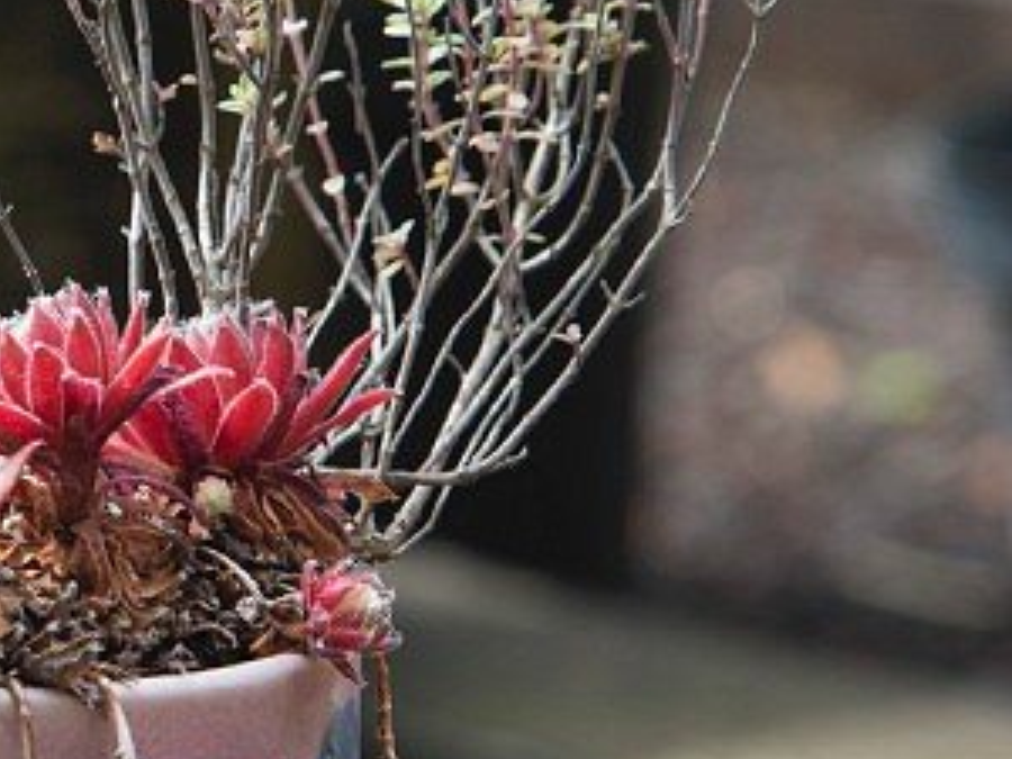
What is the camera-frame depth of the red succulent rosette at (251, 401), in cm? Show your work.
Edge pixels: (126, 427), (382, 394)
Actual size across the line of sight ~ 2.4 cm
Size in pixels = sqrt((382 - 126)**2 + (427 - 394)**2) = 258 px
Focal length ~ 10080 px
Distance from the camera = focal length * actual size / size in pixels = 10080 * 2.4 / 258 = 93.8 cm
